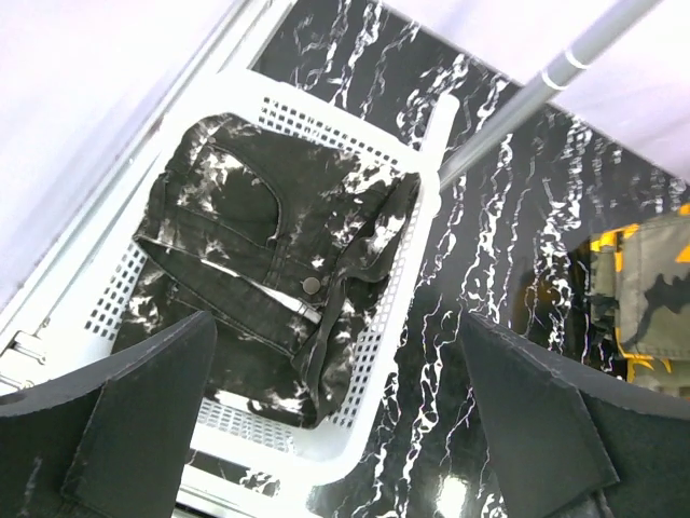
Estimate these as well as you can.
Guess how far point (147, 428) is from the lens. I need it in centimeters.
9.3 cm
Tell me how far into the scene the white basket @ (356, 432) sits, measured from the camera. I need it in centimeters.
36.1 cm
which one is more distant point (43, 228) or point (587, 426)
point (43, 228)
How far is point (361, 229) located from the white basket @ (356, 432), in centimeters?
21.2 cm
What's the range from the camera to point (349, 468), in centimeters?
35.0 cm
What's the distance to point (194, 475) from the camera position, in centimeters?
40.9 cm
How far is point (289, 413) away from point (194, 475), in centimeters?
11.4 cm
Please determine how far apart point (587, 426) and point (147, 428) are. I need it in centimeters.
9.0 cm
